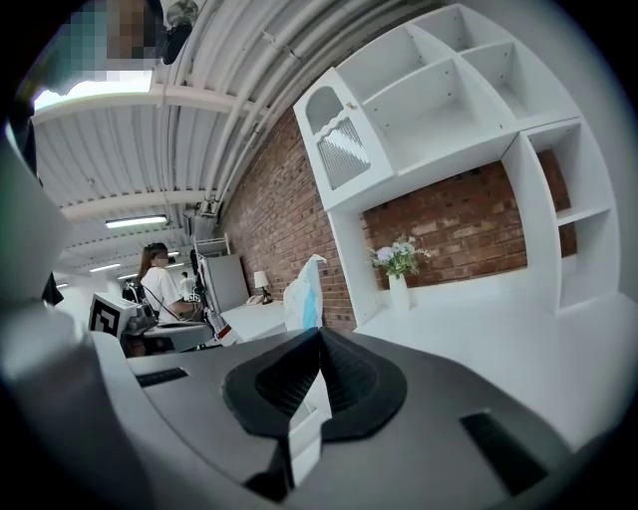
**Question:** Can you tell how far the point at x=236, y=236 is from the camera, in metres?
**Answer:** That's 2.366 metres.

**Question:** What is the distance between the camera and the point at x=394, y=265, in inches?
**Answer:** About 21.7 inches.

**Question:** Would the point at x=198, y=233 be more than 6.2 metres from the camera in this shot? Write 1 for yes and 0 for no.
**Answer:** 0

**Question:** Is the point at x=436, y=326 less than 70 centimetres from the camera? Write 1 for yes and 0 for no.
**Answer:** 1

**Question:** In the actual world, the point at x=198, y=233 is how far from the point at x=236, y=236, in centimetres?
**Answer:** Roughly 211.2 centimetres in a straight line.

